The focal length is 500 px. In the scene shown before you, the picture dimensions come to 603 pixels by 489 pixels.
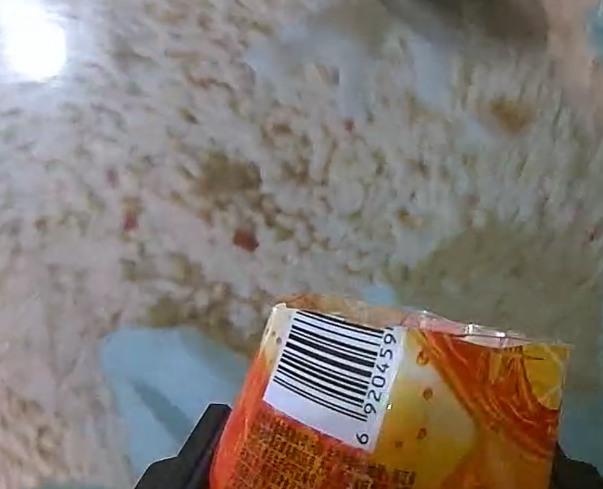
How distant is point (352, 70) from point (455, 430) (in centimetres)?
11.8

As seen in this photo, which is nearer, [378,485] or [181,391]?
[378,485]

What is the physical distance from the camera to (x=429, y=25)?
0.153m

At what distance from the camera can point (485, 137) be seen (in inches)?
5.85

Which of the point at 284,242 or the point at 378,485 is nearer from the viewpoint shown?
the point at 378,485

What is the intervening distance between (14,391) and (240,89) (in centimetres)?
11.3

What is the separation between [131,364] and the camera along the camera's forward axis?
132 millimetres

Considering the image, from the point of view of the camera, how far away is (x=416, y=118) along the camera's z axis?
5.81 inches

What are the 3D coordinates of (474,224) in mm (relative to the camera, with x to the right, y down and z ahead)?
(52, -7, 144)

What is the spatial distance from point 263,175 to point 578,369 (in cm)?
11.7

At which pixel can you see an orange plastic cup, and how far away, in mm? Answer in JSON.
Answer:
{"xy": [391, 478], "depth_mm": 59}

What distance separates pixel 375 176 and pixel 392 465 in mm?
98

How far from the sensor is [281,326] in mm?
80

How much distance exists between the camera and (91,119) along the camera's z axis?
0.461 ft

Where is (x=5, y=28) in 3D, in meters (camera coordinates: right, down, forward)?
(-0.108, -0.078, 0.143)

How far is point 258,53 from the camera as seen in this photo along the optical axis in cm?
14.7

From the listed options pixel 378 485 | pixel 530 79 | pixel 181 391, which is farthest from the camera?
pixel 530 79

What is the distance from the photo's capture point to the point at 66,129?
140mm
